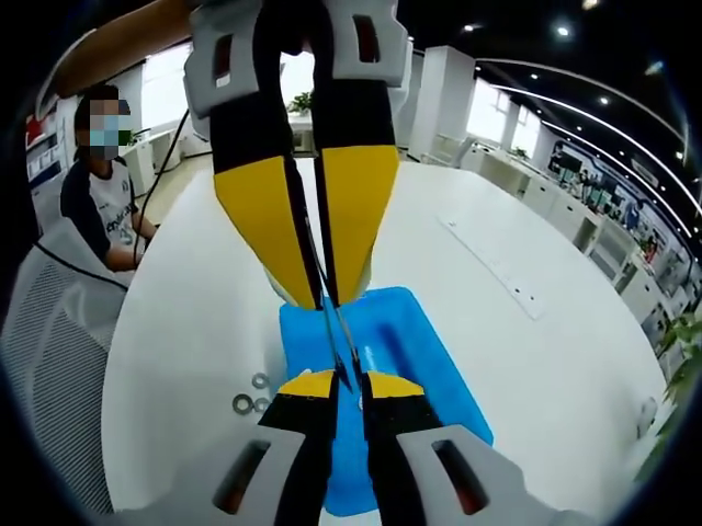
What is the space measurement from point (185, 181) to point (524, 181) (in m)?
4.439

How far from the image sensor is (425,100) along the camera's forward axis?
3.120m

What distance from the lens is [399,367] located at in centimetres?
20.4

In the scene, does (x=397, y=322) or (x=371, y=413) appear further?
(x=397, y=322)

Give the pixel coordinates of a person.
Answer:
(100, 207)

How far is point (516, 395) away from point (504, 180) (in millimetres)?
3065

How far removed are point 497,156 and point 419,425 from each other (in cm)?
328.8

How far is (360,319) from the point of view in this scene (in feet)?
0.735

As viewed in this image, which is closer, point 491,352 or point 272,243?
point 272,243

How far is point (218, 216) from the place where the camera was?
0.384m

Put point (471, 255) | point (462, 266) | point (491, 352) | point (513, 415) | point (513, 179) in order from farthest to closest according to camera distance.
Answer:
point (513, 179) → point (471, 255) → point (462, 266) → point (491, 352) → point (513, 415)

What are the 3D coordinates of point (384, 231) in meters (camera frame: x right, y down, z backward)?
(0.055, -0.063, -0.397)

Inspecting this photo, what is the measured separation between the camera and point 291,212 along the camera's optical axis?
0.059m

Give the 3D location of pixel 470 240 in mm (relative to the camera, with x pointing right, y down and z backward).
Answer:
(232, -54, -415)

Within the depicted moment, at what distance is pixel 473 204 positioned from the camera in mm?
586

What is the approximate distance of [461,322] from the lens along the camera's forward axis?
25.8cm

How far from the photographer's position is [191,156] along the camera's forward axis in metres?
3.255

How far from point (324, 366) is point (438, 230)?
340 mm

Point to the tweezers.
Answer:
(325, 313)
